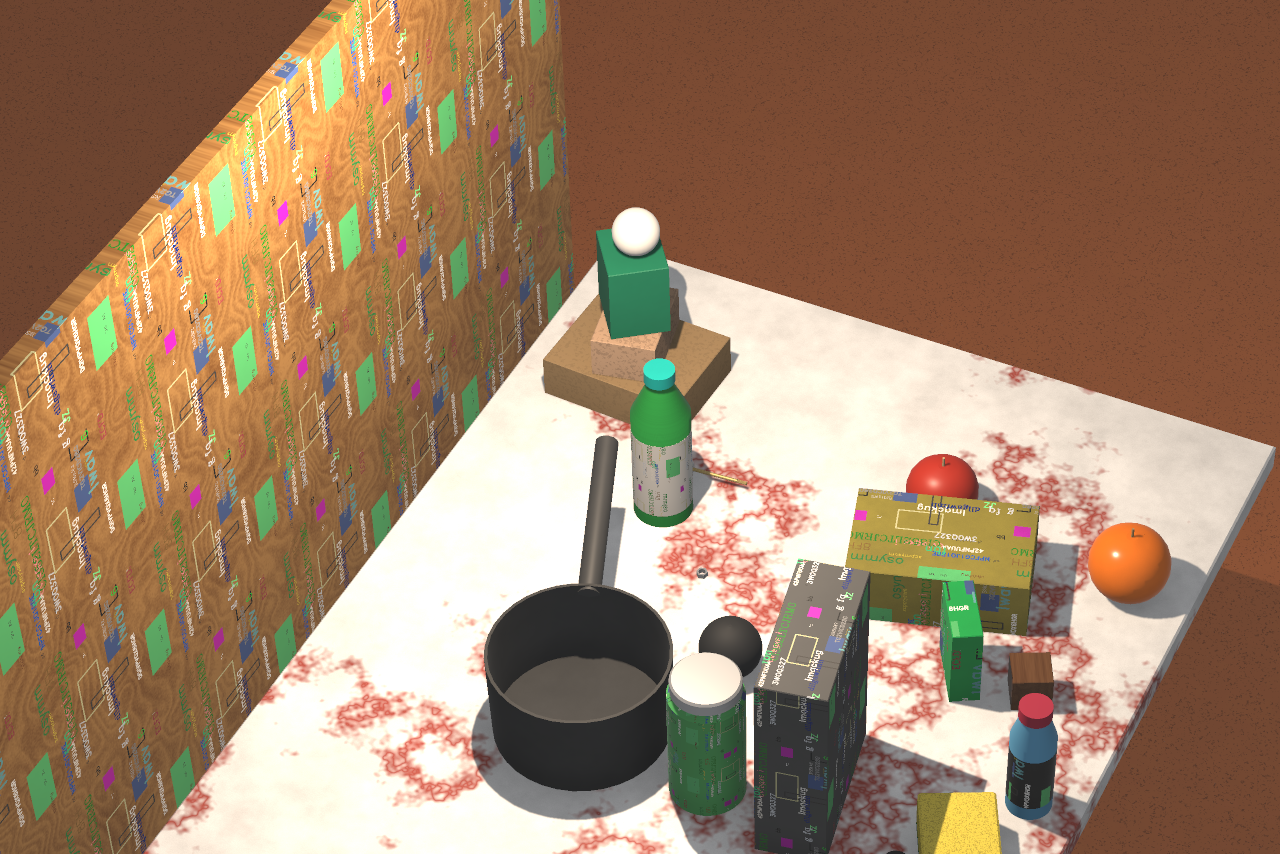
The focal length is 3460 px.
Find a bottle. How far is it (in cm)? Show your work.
Position in the image: (661, 448)
Opposite edges: (631, 443), (691, 441)
Apparent span = sqrt((691 - 631)^2 + (443 - 441)^2) = 60 px
Physical span ≈ 5.7 cm
Distance from the camera = focal length * physical span / apparent span = 3460 * 5.7 / 60 = 328.7 cm
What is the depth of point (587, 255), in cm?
485.7
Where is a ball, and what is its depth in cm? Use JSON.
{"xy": [733, 642], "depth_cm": 315.3}
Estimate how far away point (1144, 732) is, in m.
4.192
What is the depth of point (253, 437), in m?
3.137
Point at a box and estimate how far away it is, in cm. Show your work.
Position in the image: (961, 640)
Opposite edges: (962, 581), (962, 700)
Apparent span = 700 - 581 = 119 px
Physical span ≈ 11.0 cm
Distance from the camera = focal length * physical span / apparent span = 3460 * 11.0 / 119 = 319.8 cm
